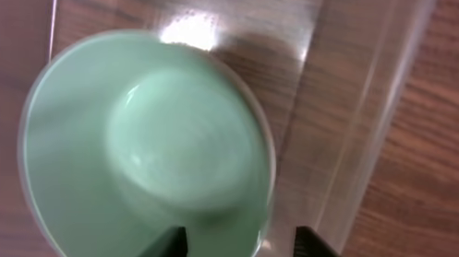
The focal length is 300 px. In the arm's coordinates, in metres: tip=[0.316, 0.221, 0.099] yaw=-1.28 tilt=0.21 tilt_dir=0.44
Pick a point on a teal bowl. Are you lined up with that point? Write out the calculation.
Teal bowl: pixel (146, 147)
Spot straight below the gripper: (239, 161)
Gap right in the image ≈ -0.058 m
Gap up in the image ≈ 0.006 m
Image right, in the arm's axes = (cos(yaw), sin(yaw)) = (cos(-1.28), sin(-1.28)) = (0.287, -0.958)
Image up, in the arm's axes = (-sin(yaw), cos(yaw)) = (0.958, 0.287)
Move = gap right * image right + gap up * image up = -0.058 * (0.287, -0.958) + 0.006 * (0.958, 0.287) = (-0.011, 0.057) m
New position = tip + move = (0.316, 0.221) + (-0.011, 0.057) = (0.305, 0.278) m
Distance to move = sqrt((-0.011)^2 + 0.057^2) = 0.058 m
Lined up (within 0.02 m)? 0.058 >= 0.02, so no
